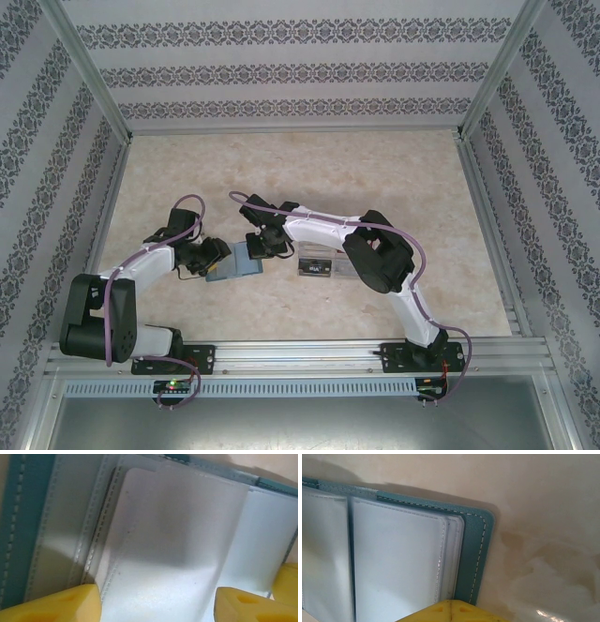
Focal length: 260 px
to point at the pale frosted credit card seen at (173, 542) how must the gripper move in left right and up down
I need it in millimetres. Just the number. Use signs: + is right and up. (6, 13)
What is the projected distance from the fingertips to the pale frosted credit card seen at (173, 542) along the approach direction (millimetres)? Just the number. 17
